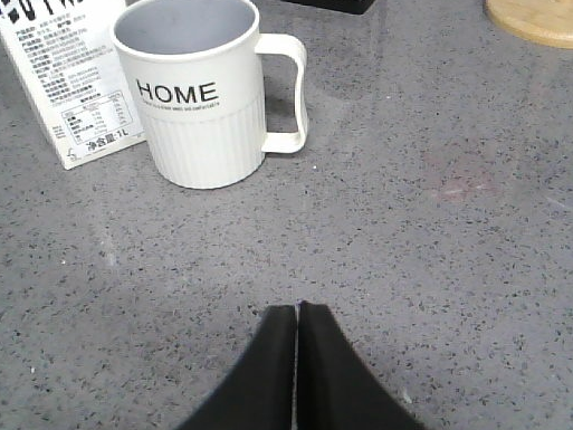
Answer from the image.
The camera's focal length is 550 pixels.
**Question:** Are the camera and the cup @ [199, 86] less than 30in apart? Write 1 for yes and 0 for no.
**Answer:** 1

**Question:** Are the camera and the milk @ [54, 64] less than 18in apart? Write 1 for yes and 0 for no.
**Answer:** 1

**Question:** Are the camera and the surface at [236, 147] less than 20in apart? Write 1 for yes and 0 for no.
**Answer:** 1

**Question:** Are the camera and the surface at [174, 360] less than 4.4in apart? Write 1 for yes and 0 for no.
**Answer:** 0

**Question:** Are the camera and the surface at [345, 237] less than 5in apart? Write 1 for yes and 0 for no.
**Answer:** 0

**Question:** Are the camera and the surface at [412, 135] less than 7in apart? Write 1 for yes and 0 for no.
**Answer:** 0

